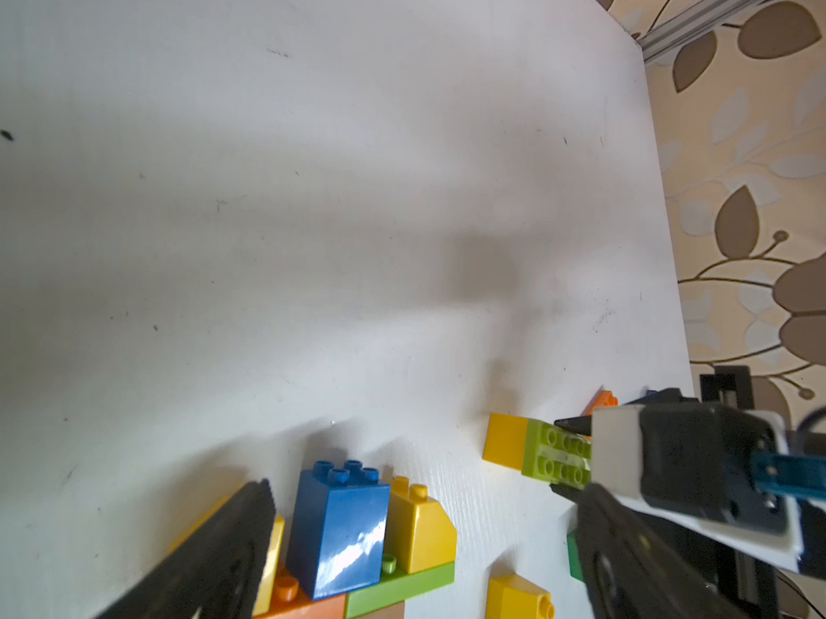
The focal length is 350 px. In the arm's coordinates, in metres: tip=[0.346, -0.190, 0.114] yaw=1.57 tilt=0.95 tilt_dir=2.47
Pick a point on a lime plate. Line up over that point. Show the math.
Lime plate: pixel (556, 456)
Where the gripper would land: (288, 451)
Error right in the picture ≈ 0.156 m
Error up in the picture ≈ -0.015 m
Picture right, in the arm's axes = (cos(yaw), sin(yaw)) = (cos(1.57), sin(1.57)) = (0.001, 1.000)
Picture up, in the arm's axes = (-sin(yaw), cos(yaw)) = (-1.000, 0.001)
Move = error right · picture right + error up · picture up = 0.156 · (0.001, 1.000) + (-0.015) · (-1.000, 0.001) = (0.015, 0.156) m
Target = tip + move = (0.346, -0.190) + (0.015, 0.156) = (0.361, -0.034) m
Distance to move = √(0.015² + 0.156²) = 0.157 m
Lined up to begin with (within 0.02 m)? 0.157 ≥ 0.02, so no
